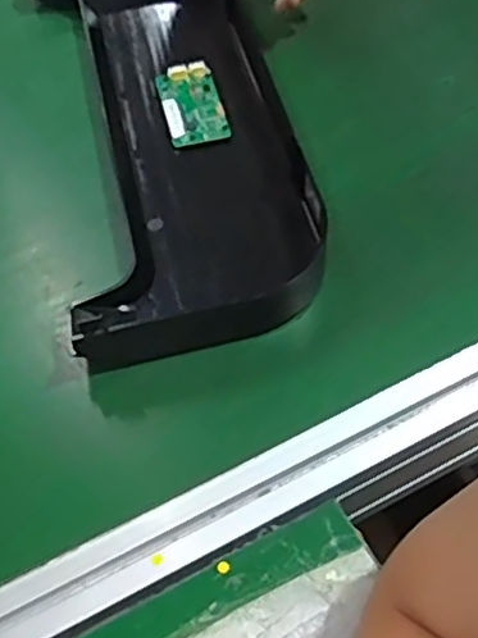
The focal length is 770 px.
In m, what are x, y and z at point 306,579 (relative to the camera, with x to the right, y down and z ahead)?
(0.038, 0.145, 0.416)

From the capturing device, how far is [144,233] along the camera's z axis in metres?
0.58

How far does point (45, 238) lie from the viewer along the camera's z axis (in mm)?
605

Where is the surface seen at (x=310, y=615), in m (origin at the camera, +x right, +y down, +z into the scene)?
(0.038, 0.158, 0.399)

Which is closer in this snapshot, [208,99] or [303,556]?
[303,556]

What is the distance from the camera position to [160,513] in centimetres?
46.5

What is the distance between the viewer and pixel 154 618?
1.369 feet

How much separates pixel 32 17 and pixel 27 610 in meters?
0.58

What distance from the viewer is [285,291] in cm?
53.3

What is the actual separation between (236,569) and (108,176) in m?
0.34

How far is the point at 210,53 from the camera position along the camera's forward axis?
0.69m

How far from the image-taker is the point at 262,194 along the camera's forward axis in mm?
594

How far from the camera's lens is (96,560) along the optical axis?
44.5 cm

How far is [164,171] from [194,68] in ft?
0.39

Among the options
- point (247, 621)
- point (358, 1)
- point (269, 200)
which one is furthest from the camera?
point (358, 1)

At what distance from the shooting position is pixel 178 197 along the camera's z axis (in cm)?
60.9

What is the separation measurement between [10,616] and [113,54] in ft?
1.65

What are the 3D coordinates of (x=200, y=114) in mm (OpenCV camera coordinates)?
(-31, -171, 656)

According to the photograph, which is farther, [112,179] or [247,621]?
[112,179]

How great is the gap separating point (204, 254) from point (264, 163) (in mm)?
96

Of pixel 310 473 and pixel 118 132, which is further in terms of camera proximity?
pixel 118 132

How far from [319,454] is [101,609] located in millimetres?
159

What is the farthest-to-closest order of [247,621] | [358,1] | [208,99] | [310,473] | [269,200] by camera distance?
[358,1] > [208,99] > [269,200] > [310,473] > [247,621]
